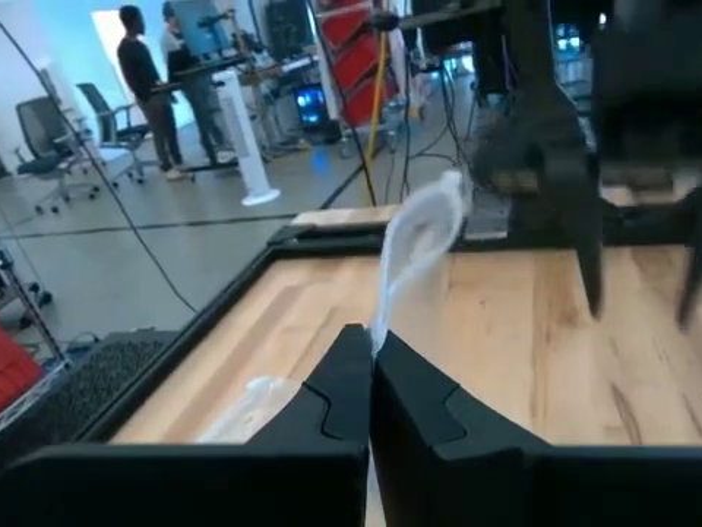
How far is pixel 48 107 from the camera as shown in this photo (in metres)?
4.639

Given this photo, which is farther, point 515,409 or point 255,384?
point 255,384

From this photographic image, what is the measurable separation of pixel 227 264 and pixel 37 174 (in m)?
3.343

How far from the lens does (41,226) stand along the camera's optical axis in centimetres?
449.2

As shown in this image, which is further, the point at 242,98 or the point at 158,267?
the point at 242,98

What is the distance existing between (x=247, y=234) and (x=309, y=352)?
272.3 cm

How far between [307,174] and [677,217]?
12.303 ft

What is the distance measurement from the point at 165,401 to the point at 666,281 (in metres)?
0.507

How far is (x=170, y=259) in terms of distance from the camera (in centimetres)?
302.8

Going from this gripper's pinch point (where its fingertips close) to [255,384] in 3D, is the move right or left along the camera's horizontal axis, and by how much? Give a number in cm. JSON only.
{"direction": "left", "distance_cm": 9.8}

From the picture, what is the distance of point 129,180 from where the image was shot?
503.5 cm

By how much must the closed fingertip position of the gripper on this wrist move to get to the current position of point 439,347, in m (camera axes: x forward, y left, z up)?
(0.346, -0.079, -0.060)

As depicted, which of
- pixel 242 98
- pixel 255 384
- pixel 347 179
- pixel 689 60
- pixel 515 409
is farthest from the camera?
pixel 347 179

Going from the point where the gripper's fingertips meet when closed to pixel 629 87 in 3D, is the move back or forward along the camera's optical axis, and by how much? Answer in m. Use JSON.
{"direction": "forward", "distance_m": 0.114}

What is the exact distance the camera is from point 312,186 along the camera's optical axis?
3.783 m

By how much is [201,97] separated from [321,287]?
4.060 metres

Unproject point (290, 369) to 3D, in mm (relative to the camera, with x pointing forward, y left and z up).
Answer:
(470, 61, -106)

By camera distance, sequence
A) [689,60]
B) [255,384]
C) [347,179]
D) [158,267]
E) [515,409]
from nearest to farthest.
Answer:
1. [689,60]
2. [515,409]
3. [255,384]
4. [158,267]
5. [347,179]

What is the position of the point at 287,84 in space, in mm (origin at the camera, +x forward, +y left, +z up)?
(4604, 627, 1746)

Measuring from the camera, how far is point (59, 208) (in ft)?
16.402

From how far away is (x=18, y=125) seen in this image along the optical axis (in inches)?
181.89

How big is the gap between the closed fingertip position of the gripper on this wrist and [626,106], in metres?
0.197

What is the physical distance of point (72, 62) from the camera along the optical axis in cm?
459.6

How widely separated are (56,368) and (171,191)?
3.774 metres

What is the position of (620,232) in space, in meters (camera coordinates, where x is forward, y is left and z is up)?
(0.544, -0.301, 0.035)

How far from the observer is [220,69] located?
12.888 feet
